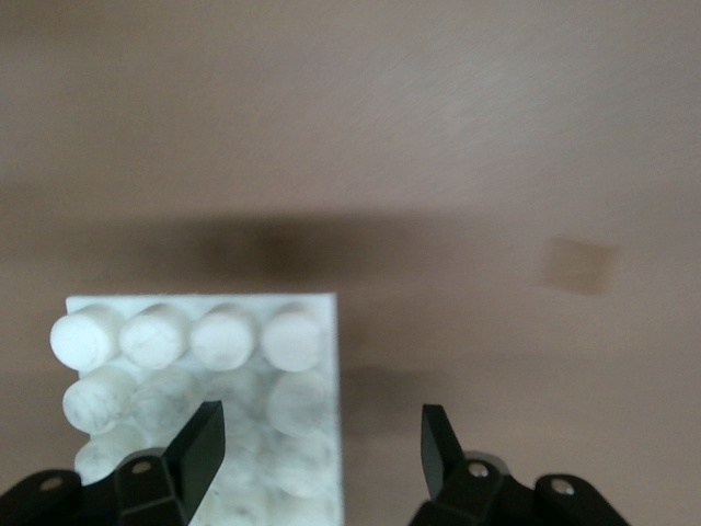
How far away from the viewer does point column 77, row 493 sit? 0.103 metres
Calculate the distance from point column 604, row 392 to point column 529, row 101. 0.144 metres
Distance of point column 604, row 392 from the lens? 0.206 metres
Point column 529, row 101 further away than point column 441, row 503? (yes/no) yes
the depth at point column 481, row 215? 0.191 metres
